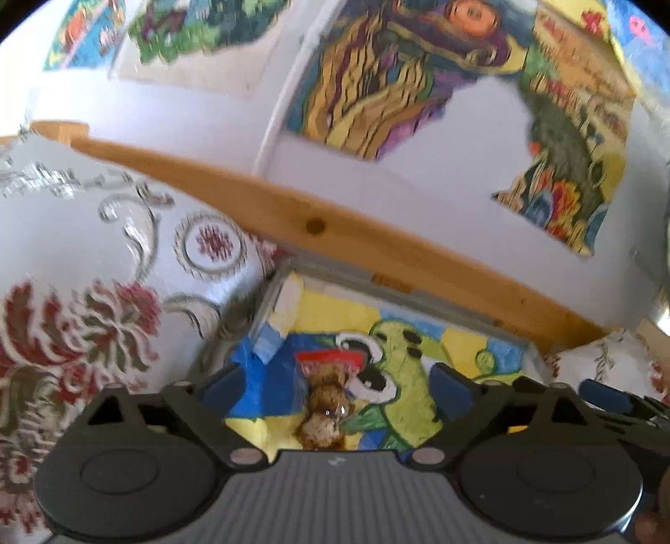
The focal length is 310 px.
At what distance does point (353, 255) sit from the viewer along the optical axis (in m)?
0.34

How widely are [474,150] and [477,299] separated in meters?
0.20

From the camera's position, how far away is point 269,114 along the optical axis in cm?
33.8

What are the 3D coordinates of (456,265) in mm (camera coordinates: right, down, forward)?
(138, -30, 346)

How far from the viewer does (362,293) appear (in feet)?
1.17

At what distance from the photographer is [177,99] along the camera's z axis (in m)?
0.32

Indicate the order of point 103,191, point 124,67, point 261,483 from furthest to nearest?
point 124,67 → point 103,191 → point 261,483

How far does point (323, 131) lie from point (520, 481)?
1.268ft

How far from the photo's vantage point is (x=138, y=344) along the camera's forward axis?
0.17 m

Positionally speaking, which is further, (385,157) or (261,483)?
(385,157)

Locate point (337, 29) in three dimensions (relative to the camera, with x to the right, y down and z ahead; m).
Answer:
(-0.001, -0.332, 0.291)

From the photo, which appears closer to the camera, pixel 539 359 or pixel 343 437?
pixel 343 437

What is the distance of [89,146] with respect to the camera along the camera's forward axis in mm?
279

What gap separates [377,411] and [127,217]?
0.26m

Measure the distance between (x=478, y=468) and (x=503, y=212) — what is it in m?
0.42

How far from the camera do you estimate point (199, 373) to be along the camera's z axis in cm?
19.7

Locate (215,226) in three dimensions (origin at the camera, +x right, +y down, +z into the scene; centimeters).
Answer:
(-11.0, -5.8, 25.8)

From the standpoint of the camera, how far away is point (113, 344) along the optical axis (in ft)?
0.51

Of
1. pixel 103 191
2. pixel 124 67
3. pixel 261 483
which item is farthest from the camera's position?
pixel 124 67

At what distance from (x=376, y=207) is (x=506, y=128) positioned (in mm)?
221

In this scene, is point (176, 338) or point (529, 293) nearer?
point (176, 338)

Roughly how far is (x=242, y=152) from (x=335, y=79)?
151 millimetres

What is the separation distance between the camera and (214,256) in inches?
9.39
